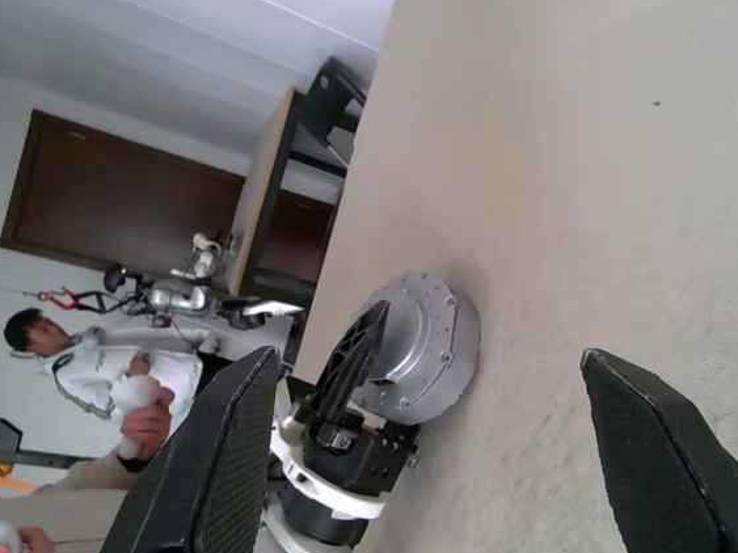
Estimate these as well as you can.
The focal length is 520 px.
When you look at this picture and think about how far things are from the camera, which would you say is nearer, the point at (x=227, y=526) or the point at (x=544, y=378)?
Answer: The point at (x=227, y=526).
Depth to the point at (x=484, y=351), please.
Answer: 288 millimetres.
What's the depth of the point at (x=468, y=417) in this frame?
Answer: 286 millimetres.
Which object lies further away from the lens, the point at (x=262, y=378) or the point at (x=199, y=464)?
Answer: The point at (x=262, y=378).
